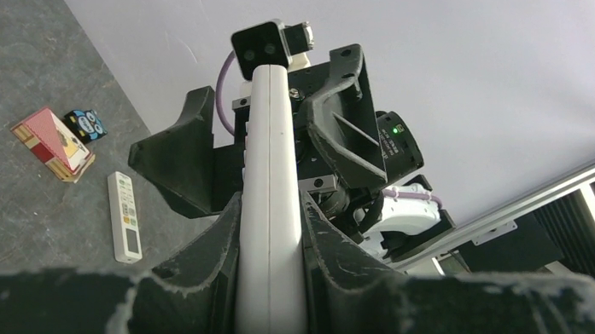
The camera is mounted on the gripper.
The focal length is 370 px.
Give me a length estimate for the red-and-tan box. About 0.097 metres, I think.
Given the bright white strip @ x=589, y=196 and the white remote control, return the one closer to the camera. The white remote control, by the look of it.
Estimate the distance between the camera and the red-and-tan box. It's about 0.482 metres away.
